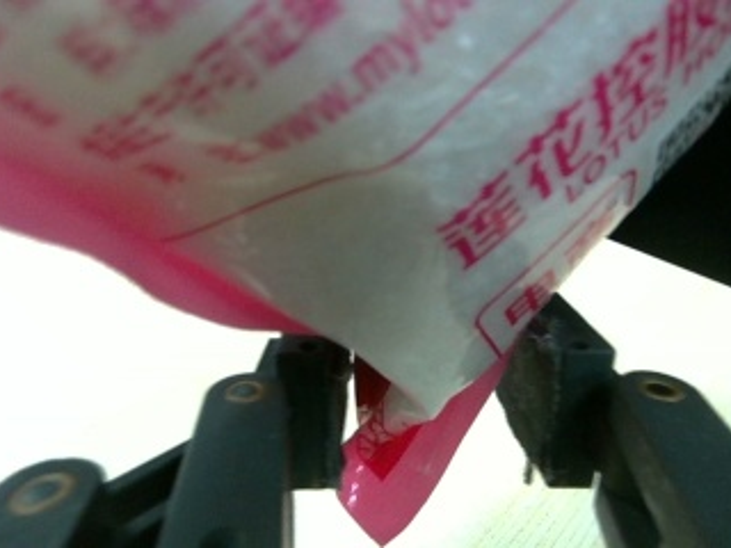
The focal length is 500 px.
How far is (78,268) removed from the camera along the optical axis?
0.249 metres

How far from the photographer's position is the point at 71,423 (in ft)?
0.544

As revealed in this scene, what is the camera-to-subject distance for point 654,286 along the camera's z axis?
11.61 inches

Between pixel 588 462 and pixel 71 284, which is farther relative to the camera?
pixel 71 284

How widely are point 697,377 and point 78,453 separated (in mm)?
249

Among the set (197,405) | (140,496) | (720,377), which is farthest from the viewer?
(720,377)

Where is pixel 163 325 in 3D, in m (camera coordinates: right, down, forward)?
(-0.087, 0.022, 0.216)

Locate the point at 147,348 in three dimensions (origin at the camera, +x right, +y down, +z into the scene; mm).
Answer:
(-88, 30, 203)

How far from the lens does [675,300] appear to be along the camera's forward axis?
0.928 ft

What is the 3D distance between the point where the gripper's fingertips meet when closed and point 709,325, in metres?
0.228

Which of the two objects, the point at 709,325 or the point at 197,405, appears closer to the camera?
the point at 197,405

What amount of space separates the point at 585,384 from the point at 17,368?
19.7 cm

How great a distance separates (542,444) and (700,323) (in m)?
0.241

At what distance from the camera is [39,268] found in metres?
0.246

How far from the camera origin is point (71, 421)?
0.167 meters

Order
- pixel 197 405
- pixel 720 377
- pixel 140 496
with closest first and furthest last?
pixel 140 496, pixel 197 405, pixel 720 377

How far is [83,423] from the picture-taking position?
0.166 m

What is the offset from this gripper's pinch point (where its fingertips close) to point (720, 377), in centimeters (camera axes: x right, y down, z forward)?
(15.0, 4.0, 10.8)

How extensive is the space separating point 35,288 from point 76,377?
71mm

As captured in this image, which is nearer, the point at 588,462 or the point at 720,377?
the point at 588,462

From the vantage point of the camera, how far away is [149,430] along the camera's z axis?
0.166 metres

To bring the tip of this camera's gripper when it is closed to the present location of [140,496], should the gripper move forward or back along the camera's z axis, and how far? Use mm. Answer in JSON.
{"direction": "back", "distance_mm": 50}

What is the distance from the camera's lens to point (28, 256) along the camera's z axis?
0.834 feet

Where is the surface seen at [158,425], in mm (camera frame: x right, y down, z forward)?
(-69, 51, 168)

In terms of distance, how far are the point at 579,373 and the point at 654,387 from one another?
1.0 cm

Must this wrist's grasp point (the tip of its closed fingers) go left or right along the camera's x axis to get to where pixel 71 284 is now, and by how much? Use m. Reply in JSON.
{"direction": "left", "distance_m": 0.151}
